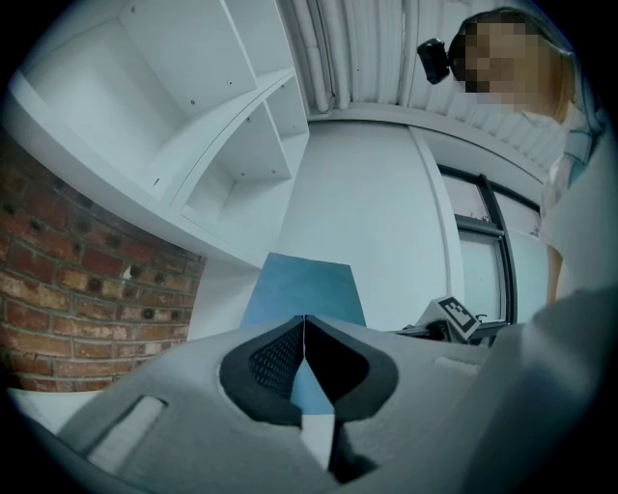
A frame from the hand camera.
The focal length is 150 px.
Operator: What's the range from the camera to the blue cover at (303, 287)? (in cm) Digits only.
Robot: 19.2
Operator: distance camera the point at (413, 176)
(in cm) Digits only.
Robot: 80.0
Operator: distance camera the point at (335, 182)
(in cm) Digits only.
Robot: 86.8
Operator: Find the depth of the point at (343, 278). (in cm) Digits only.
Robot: 22.5
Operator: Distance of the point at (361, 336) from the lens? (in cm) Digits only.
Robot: 7.3
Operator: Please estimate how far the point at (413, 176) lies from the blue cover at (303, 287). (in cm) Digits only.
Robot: 107.7
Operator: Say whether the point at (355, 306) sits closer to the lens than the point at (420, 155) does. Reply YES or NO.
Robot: YES
